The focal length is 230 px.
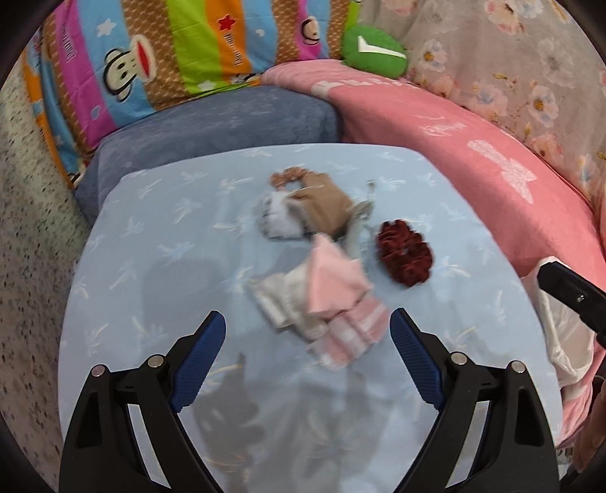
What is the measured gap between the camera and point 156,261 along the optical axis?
24.0 centimetres

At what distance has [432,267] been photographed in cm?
26.0

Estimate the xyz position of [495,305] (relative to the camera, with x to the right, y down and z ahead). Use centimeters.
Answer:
(24.8, 7.6, 22.7)

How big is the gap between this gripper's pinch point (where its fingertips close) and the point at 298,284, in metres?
0.031

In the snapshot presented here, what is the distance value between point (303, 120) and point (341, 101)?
13.6 cm

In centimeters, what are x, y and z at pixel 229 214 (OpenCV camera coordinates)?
(-10.3, -4.3, 29.1)

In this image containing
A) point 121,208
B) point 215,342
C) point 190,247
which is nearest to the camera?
point 215,342

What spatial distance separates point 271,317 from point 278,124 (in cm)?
54.0

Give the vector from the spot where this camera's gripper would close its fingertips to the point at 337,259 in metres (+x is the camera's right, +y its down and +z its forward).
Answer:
(0.022, -0.026, 0.045)

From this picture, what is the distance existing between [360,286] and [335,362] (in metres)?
0.072

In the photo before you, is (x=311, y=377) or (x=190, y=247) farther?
(x=190, y=247)

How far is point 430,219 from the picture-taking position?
313 mm

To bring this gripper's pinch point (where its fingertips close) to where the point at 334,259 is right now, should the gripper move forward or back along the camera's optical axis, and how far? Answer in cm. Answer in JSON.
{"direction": "forward", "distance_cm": 4.3}

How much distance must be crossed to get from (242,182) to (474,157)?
1.581 feet

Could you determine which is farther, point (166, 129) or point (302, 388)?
point (166, 129)

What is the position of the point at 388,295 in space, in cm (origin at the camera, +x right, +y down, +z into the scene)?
(8.5, 5.0, 23.4)

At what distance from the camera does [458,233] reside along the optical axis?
30.3 centimetres

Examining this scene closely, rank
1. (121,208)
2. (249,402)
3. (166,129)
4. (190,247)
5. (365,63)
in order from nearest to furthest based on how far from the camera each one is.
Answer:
(249,402) → (190,247) → (121,208) → (166,129) → (365,63)

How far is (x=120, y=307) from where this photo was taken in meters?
0.197

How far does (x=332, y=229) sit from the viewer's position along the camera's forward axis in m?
0.243

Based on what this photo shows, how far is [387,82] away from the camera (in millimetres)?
745

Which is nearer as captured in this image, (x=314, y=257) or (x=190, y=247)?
(x=314, y=257)

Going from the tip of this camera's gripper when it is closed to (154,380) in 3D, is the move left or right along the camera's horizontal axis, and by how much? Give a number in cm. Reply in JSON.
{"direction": "left", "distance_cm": 5.2}

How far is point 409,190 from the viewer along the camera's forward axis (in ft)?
1.154

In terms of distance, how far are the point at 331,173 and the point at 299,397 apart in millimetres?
313

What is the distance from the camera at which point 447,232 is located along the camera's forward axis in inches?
11.83

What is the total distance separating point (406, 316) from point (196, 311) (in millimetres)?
194
